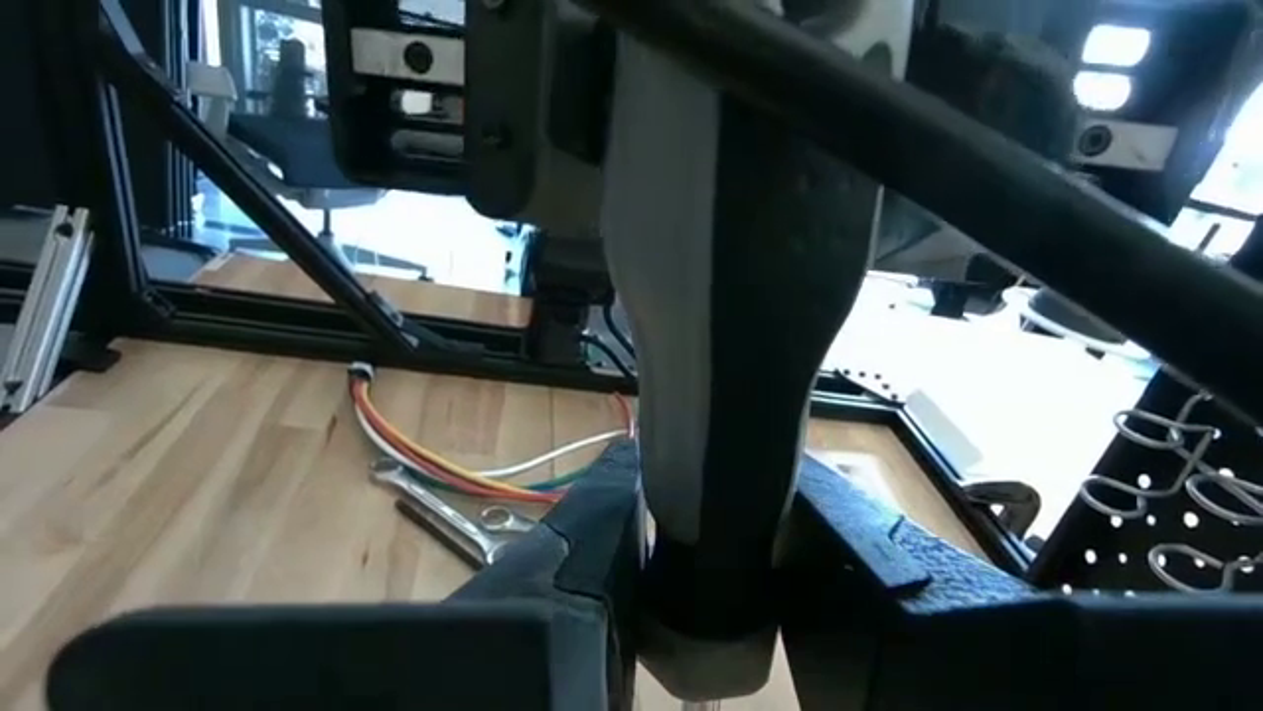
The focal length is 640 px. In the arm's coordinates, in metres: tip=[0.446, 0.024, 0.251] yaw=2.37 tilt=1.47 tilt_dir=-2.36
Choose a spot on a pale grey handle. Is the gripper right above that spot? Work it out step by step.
Pale grey handle: at (721, 338)
Going straight down, the gripper lands: below the image
Gap right in the image ~ -0.010 m
Gap up in the image ~ -0.025 m (as if seen from straight overhead; perspective puts the point's pixel above the landing spot)
Image right, in the arm's axes = (cos(yaw), sin(yaw)) = (cos(2.37), sin(2.37)) = (-0.717, 0.697)
Image up, in the arm's axes = (-sin(yaw), cos(yaw)) = (-0.697, -0.717)
Move = gap right * image right + gap up * image up = -0.010 * (-0.717, 0.697) + (-0.025) * (-0.697, -0.717) = (0.025, 0.011) m
Target = tip + move = (0.446, 0.024) + (0.025, 0.011) = (0.471, 0.035) m
Distance to move = sqrt(0.025**2 + 0.011**2) = 0.027 m
Lined up (within 0.02 m)? 0.027 >= 0.02, so no
